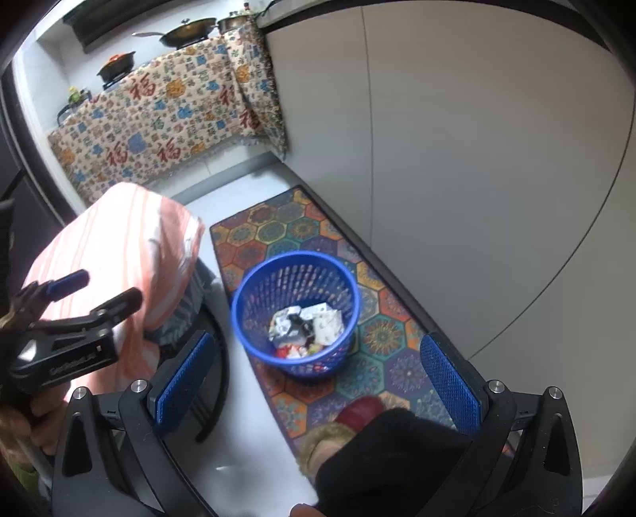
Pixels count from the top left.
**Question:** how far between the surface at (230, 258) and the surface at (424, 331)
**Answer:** Roughly 72.2 centimetres.

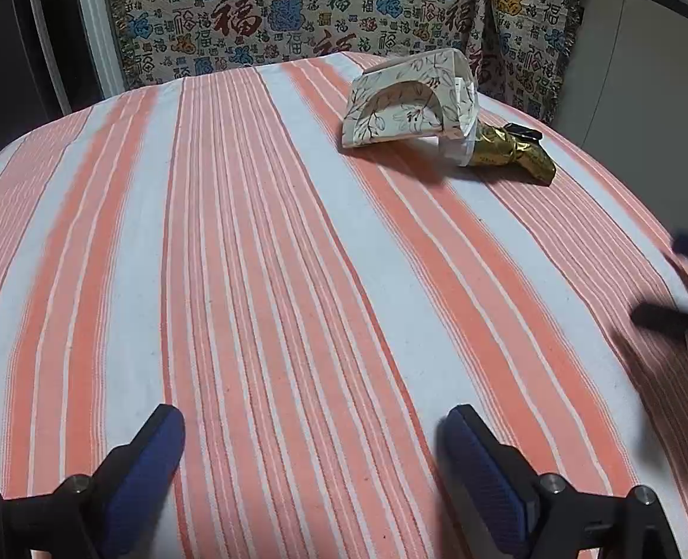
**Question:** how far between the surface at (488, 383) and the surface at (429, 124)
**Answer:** Roughly 14.2 centimetres.

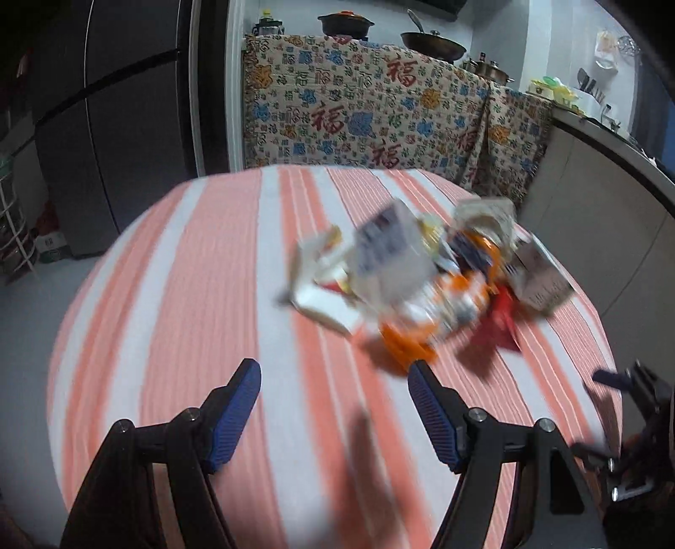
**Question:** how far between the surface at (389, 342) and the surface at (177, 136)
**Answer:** Roughly 102.7 centimetres.

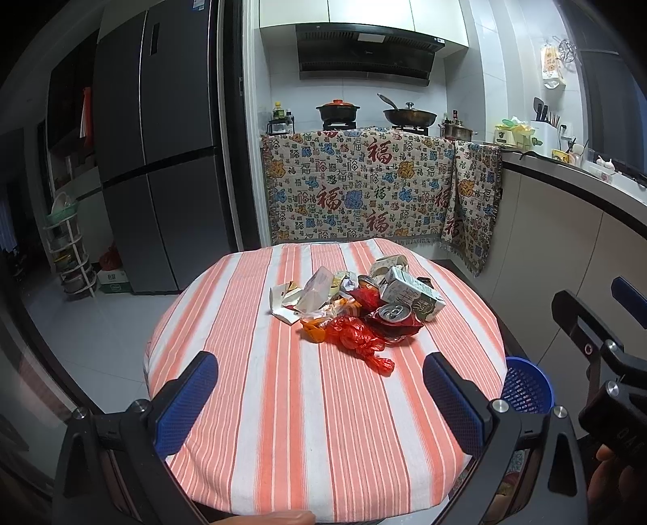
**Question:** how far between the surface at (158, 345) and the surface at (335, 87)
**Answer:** Roughly 172.2 centimetres.

